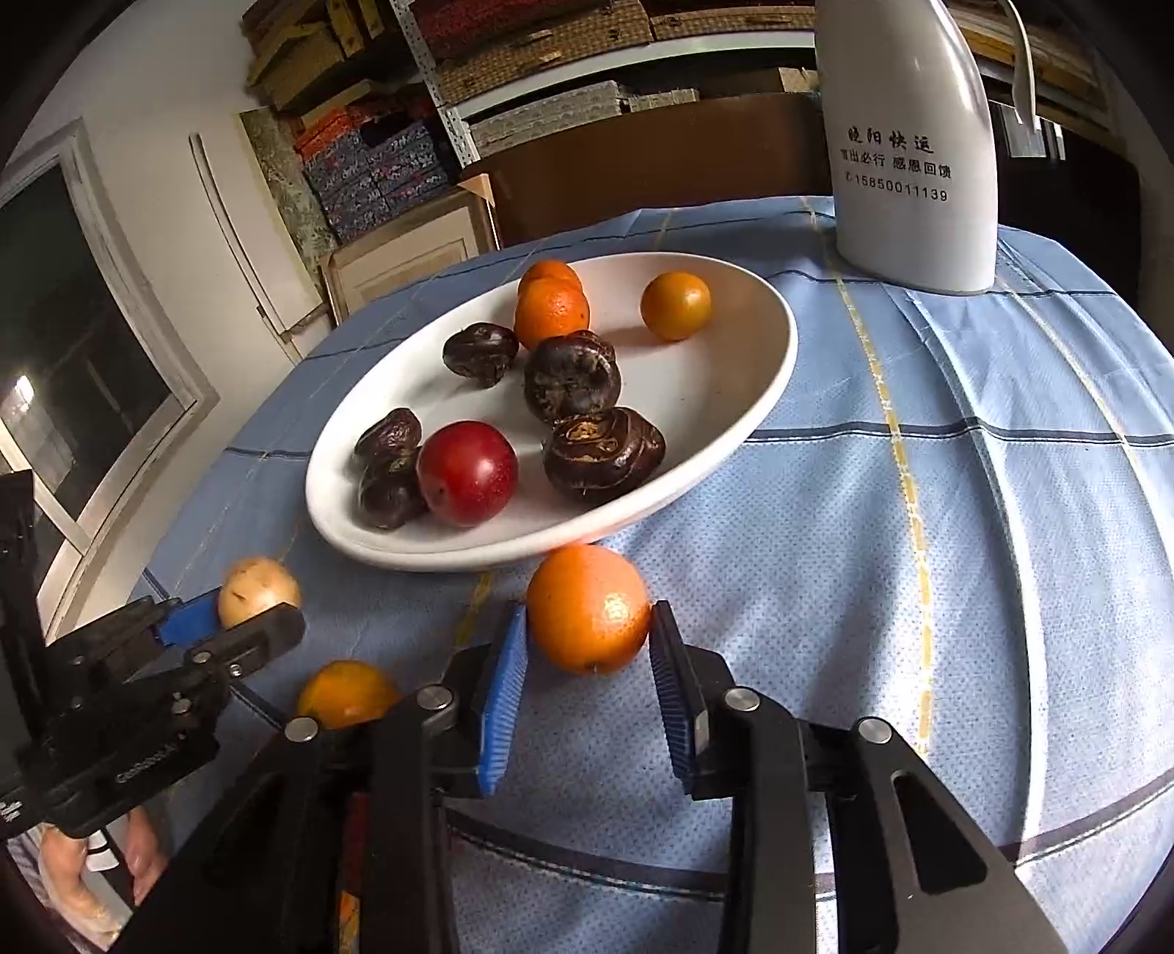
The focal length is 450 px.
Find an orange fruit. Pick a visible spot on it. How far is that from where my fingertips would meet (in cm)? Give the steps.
Where the fingertips would meet: pixel (594, 623), depth ≈ 12.9 cm
Orange fruit: pixel (588, 610), depth ≈ 11.1 cm
Ahead = object depth - fingertip depth = 11.1 - 12.9 = -1.8 cm
Right of the fingertips ≈ -0.2 cm
Down from the fingertips ≈ -0.9 cm
Total distance = √(ahead² + right² + down²) = √((-1.8)² + (-0.2)² + (-0.9)²) = 2.0 cm
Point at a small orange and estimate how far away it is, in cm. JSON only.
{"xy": [548, 266], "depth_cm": 26.3}
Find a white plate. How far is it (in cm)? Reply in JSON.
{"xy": [706, 389], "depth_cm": 19.8}
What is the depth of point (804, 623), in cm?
12.3
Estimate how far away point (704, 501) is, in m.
0.17
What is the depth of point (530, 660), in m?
0.14
